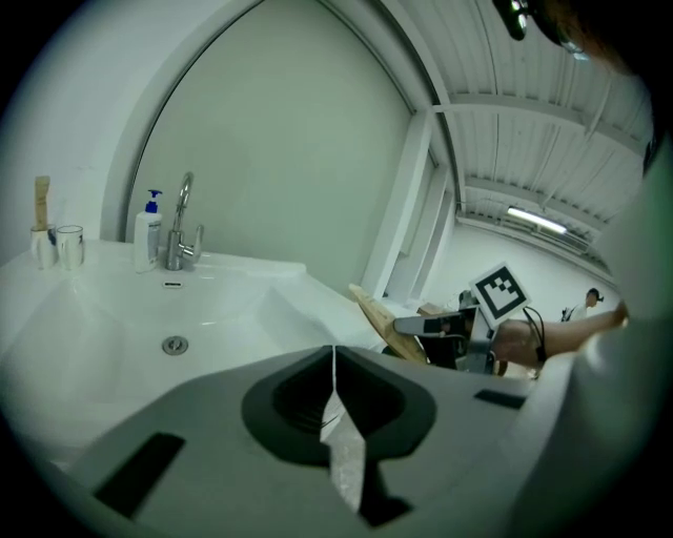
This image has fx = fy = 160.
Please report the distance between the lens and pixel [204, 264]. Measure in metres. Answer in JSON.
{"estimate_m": 0.418}
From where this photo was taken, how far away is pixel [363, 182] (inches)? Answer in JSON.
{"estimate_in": 40.2}
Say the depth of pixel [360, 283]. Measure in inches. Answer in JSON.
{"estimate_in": 57.0}
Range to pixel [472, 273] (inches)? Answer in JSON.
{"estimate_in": 125.9}
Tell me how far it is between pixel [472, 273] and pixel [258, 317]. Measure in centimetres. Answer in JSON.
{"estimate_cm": 451.3}
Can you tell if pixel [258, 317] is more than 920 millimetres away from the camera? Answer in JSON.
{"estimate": false}
